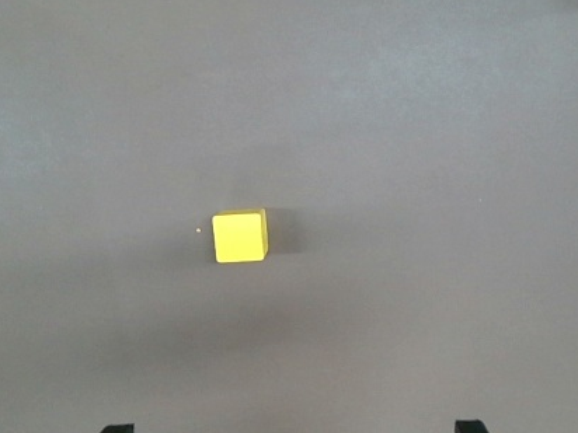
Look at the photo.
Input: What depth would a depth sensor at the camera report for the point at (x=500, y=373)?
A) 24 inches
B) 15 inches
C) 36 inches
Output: A
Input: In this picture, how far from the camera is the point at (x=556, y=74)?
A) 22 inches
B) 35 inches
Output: A
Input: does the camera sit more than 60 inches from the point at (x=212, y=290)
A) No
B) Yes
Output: A
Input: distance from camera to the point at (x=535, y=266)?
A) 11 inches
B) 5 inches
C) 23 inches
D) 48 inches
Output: C
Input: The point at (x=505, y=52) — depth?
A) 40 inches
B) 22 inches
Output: B
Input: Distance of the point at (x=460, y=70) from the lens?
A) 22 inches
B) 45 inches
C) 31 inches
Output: A
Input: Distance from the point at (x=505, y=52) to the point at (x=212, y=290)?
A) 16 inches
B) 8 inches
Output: A
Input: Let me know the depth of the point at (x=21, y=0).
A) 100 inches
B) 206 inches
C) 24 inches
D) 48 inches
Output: C
